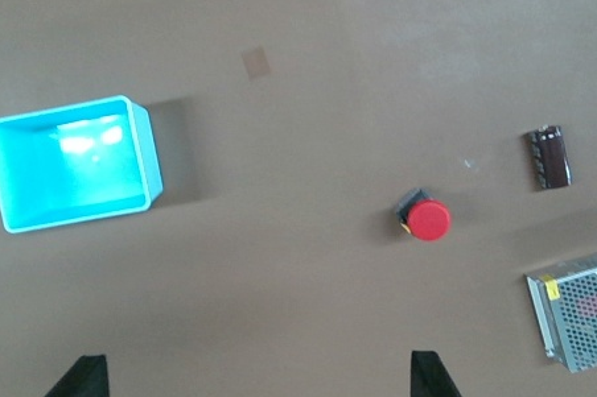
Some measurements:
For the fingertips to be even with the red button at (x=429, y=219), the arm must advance 303 millimetres.
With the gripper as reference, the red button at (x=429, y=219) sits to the right.
